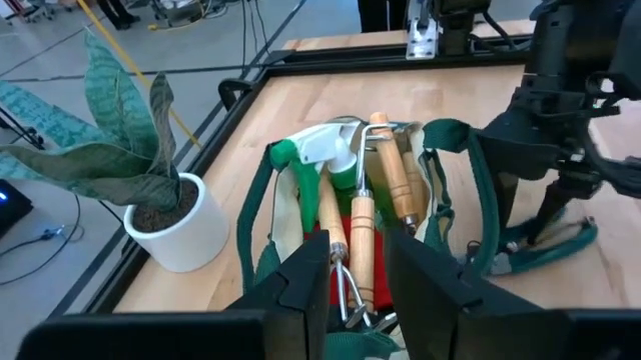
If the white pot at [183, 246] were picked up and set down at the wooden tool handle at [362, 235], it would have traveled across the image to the right.
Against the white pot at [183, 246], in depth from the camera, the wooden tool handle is closer.
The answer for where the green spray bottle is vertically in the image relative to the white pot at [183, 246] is up.
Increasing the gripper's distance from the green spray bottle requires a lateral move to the right.
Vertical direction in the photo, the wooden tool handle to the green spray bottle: up.
